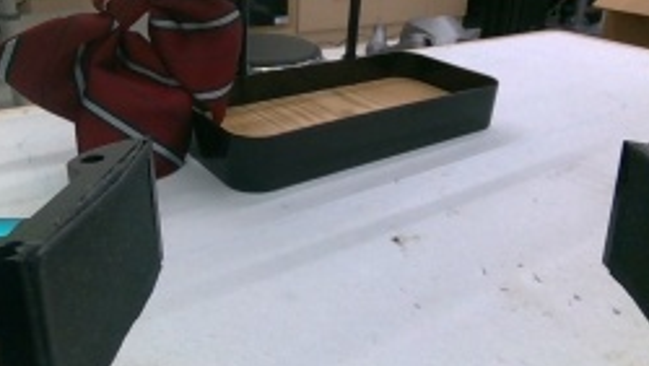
What is the range offset of point (330, 40) behind point (367, 247)?
a) 2.97 meters
b) 5.68 meters

a) 2.97 meters

What is the range offset of point (510, 50) behind point (406, 76)?
a) 0.20 meters
b) 0.14 meters

b) 0.14 meters

What is the range offset of point (567, 1) behind point (294, 198)?
a) 2.30 meters
b) 3.27 meters

b) 3.27 meters

What distance separates point (206, 1) from the camera?
a) 0.19 meters
b) 0.29 meters

b) 0.29 meters

what's the real distance point (567, 1) to point (367, 247)
a) 3.84 meters
b) 0.75 meters
c) 1.30 meters
d) 2.23 meters

a) 3.84 meters

How far are point (330, 40) and point (294, 198) from each other?
a) 4.61 meters
b) 3.05 meters
c) 2.01 meters
d) 1.33 meters

b) 3.05 meters

